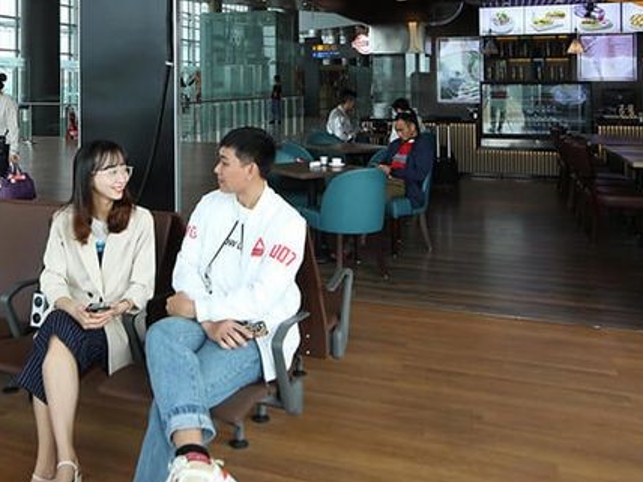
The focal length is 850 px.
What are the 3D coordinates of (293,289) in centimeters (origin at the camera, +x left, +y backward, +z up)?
(11, -323, -18)

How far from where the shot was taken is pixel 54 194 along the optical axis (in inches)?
478

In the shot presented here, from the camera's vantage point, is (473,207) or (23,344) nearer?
(23,344)

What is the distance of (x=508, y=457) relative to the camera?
359 centimetres

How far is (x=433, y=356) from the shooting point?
198 inches

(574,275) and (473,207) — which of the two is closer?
(574,275)

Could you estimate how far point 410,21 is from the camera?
637 inches

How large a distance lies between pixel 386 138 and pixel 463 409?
1114 cm

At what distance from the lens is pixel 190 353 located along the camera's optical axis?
2.84 metres

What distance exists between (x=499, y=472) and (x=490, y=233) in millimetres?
6575

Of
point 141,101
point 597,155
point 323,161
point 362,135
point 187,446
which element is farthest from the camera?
point 362,135

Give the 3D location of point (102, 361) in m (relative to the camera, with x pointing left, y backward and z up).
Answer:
(0.85, -3.23, -0.47)

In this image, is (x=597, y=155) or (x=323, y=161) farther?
(x=597, y=155)

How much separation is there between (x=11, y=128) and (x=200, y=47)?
2.97m

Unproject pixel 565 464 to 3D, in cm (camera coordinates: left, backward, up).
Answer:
(-95, -354, -89)

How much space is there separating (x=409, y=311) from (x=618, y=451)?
8.35 feet

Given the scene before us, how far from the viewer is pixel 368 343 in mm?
5266

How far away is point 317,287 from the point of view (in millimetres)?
3464

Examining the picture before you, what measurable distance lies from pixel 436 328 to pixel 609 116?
11646mm

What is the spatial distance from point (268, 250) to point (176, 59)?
149 inches

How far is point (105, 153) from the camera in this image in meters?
3.29

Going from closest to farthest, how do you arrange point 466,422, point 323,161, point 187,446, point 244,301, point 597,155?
point 187,446
point 244,301
point 466,422
point 323,161
point 597,155

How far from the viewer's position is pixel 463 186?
15.1 m
